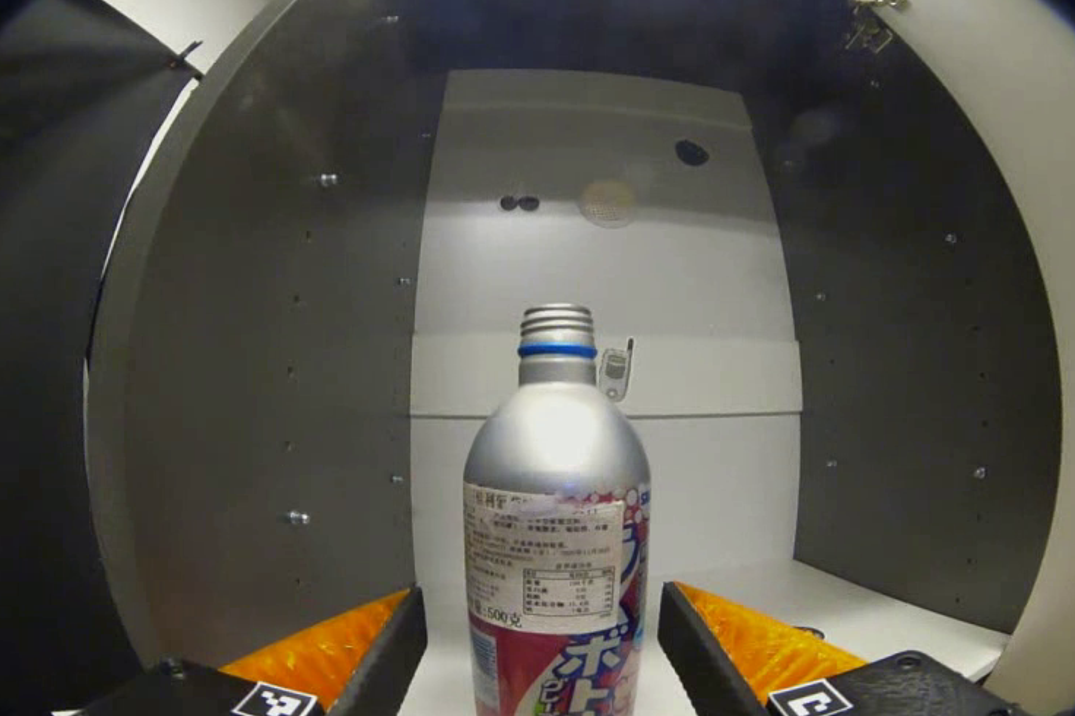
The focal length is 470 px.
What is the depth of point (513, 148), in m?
0.397
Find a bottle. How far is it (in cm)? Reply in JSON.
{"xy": [558, 544], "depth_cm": 12.2}
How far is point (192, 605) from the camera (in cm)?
9.0
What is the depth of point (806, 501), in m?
0.368
